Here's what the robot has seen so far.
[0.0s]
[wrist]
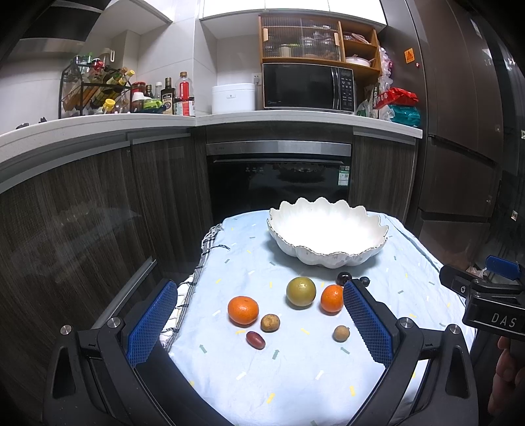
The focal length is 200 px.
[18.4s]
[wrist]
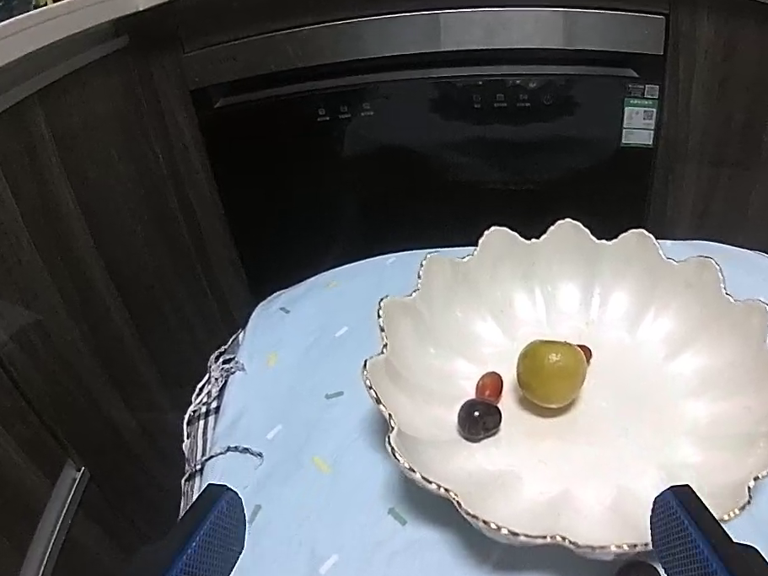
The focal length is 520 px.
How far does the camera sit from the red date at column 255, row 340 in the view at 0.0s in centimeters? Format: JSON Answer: {"estimate_cm": 22.8}
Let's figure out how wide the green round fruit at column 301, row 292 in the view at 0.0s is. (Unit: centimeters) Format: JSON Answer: {"estimate_cm": 4.6}
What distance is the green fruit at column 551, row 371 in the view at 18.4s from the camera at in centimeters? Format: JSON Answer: {"estimate_cm": 32.2}
